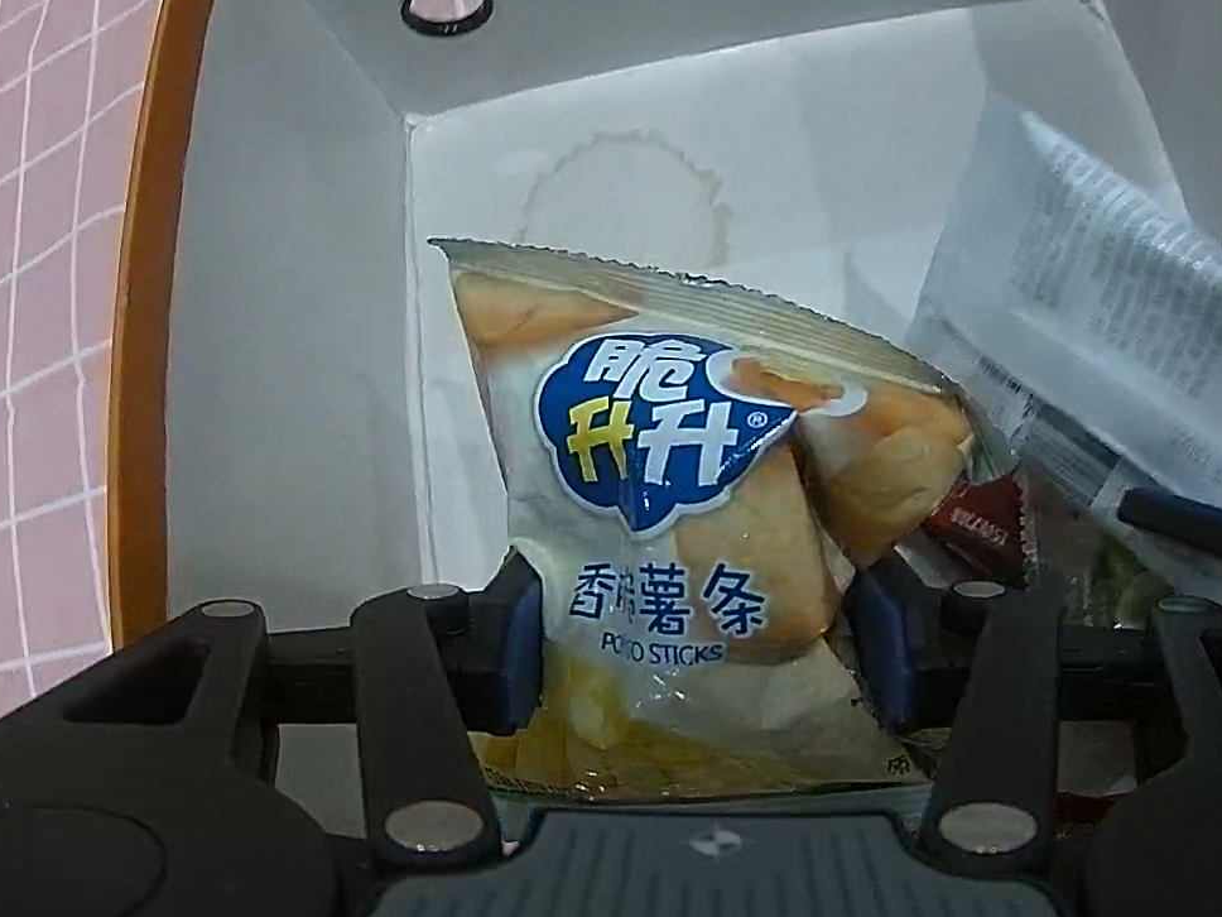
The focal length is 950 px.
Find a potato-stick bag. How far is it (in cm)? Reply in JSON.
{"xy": [706, 451], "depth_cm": 11.1}
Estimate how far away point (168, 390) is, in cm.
13.1
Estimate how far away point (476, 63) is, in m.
0.239
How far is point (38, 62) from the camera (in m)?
0.299
